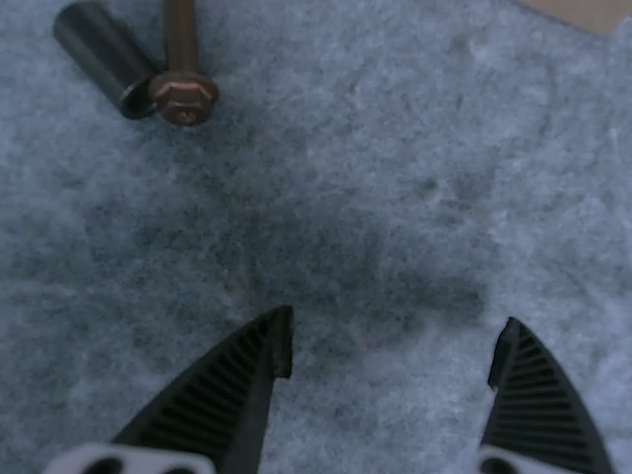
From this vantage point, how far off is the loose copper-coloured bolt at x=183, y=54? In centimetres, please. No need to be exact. About 14 cm from the camera.
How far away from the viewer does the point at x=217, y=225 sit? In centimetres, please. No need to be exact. Maybe 14 cm.
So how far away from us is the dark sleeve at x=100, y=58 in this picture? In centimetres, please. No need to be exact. Roughly 13 cm.
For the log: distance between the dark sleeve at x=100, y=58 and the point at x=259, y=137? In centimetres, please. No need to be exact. It's about 5 cm.
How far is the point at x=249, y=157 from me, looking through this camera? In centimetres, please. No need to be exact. Roughly 14 cm.
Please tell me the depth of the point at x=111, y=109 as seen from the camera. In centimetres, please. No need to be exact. Close to 15 cm.
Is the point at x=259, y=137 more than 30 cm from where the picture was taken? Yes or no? No.
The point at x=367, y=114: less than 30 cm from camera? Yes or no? Yes.
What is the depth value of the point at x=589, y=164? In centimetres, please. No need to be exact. The depth is 14 cm.
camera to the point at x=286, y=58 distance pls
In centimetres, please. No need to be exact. 15 cm or so.
